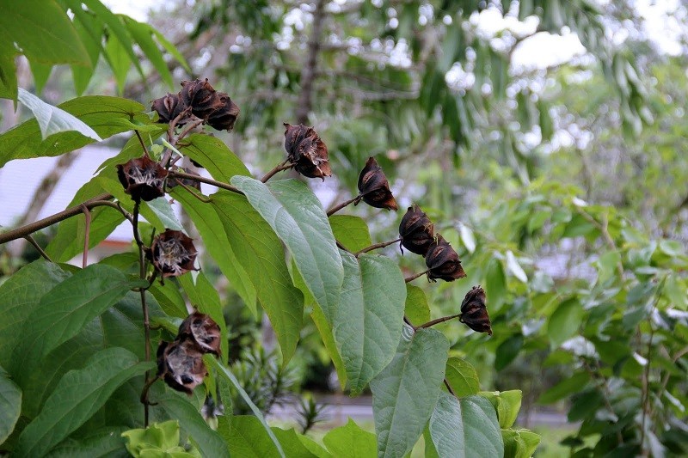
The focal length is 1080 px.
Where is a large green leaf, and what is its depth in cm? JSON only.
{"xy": [263, 266], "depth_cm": 86.8}
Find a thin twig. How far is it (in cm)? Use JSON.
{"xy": [204, 180], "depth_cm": 86.1}
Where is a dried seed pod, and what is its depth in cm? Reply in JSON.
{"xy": [181, 365], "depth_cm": 76.6}
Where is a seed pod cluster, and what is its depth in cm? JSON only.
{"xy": [198, 106], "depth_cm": 93.4}
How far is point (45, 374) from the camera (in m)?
0.82
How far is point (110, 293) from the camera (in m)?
0.80
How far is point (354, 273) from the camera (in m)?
0.85
